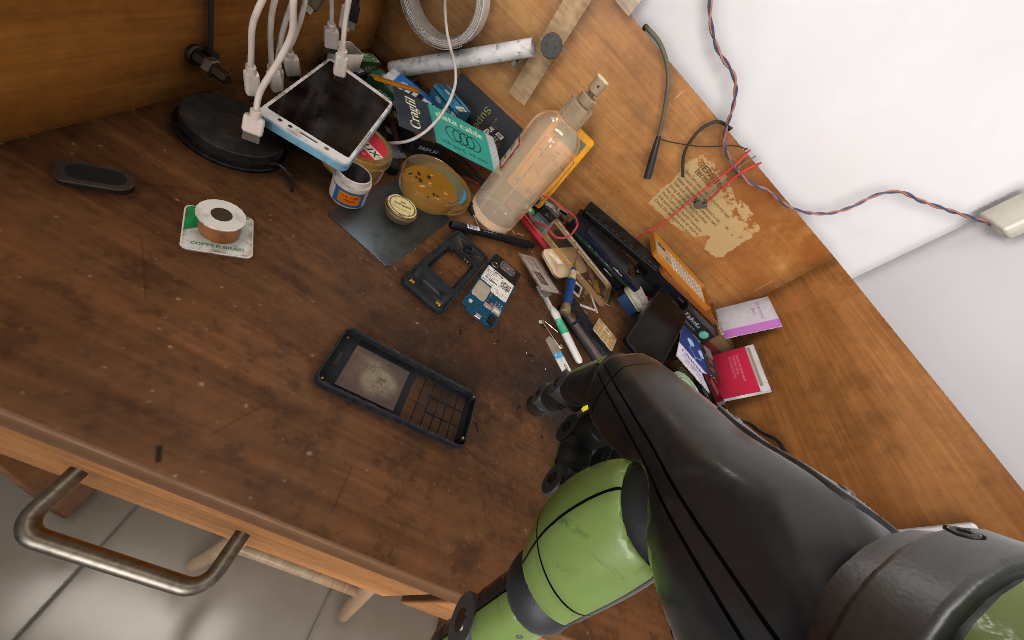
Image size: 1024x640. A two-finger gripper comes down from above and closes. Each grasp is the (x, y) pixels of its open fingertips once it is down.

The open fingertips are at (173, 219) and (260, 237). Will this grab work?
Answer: Yes

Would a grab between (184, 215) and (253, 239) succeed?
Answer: Yes

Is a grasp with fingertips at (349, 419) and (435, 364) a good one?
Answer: Yes

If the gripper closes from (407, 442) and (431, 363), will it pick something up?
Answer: Yes

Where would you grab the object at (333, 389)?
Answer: [[384, 434], [418, 355]]

